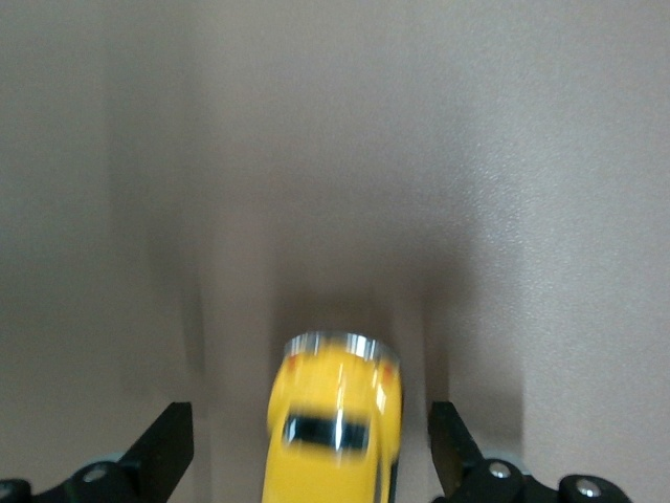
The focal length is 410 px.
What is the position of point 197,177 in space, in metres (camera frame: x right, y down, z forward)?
(-0.053, -0.029, 0.152)

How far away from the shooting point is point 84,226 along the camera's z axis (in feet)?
0.529

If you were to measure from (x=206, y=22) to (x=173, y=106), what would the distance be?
0.107 ft

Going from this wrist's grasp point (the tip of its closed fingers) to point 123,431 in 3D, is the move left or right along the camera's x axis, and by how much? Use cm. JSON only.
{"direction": "left", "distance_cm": 7.8}

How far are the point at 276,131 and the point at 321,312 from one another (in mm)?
67

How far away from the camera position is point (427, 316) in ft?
0.462

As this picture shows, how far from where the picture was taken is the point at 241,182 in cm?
14.9

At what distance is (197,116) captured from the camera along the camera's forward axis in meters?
0.150

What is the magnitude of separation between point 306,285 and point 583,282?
3.66 inches

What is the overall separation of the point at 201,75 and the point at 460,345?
13.4 cm

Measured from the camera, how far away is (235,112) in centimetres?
14.7

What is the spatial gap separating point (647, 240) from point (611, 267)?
1.3 cm

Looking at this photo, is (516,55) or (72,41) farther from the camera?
(72,41)

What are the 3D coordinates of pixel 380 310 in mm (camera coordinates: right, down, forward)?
(15, 19, 144)

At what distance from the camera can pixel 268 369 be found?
152 mm

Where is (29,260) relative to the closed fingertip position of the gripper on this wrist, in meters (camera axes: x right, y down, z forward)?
(-0.117, -0.060, 0.002)

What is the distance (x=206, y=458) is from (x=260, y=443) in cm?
2.4

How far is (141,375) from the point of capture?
0.161m

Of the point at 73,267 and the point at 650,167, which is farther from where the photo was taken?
the point at 73,267

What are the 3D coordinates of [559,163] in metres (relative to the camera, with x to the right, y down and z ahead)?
(0.071, -0.030, 0.130)

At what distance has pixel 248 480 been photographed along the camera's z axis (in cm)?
15.6

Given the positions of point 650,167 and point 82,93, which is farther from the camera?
point 82,93

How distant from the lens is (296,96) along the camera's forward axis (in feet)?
0.469

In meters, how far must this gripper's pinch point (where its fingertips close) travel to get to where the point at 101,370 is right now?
0.088
